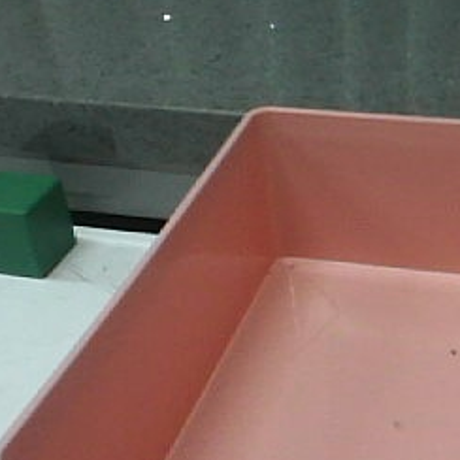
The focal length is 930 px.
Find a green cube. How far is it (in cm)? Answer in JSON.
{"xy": [16, 217], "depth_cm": 58.3}
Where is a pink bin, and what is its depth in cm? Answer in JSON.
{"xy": [410, 315], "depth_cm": 55.9}
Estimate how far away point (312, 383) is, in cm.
51.0
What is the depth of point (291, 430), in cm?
48.1
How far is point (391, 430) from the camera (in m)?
0.48
